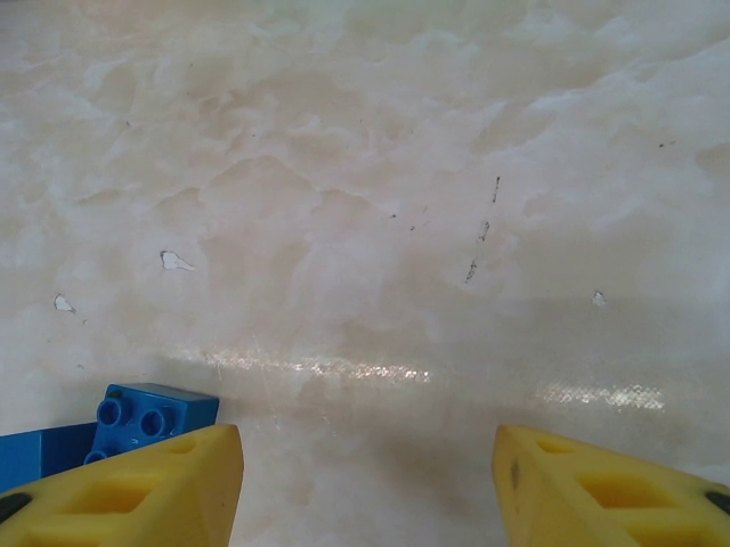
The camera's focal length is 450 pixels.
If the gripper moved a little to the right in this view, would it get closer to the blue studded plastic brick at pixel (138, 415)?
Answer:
no
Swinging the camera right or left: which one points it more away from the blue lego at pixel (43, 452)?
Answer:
right
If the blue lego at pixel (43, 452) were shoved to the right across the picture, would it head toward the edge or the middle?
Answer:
the middle
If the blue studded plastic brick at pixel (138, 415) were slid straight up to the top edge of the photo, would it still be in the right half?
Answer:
no
